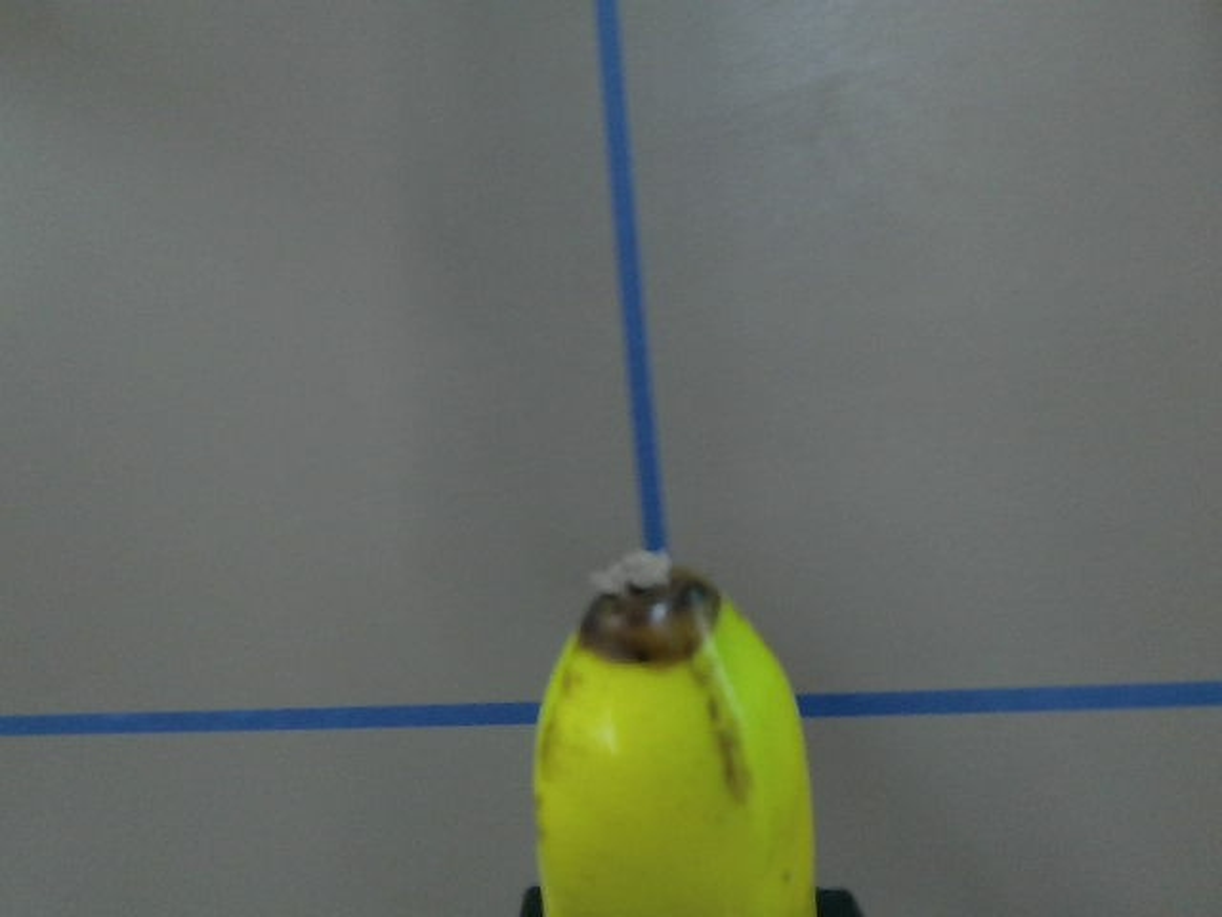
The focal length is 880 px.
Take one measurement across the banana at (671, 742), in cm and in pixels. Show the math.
Physical size ≈ 3.4 cm
Opposite edges: (535, 742), (802, 742)
Size in pixels = 802 − 535 = 267 px
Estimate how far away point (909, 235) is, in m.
0.361
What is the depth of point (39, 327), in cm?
43.4
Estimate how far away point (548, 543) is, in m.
0.388
